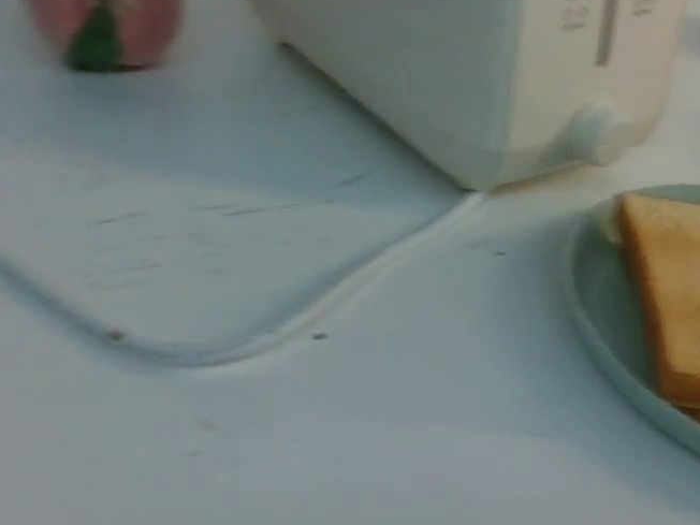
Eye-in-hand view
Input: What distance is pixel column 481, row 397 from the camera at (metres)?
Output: Roughly 0.324 metres.
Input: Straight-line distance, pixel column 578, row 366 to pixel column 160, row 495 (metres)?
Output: Roughly 0.149 metres.
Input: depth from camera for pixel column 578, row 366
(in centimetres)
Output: Roughly 34.0 centimetres.
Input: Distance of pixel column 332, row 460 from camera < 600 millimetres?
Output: Yes.
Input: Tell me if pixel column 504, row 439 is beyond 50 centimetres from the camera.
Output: No.
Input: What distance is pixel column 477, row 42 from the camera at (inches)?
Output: Roughly 14.4 inches.
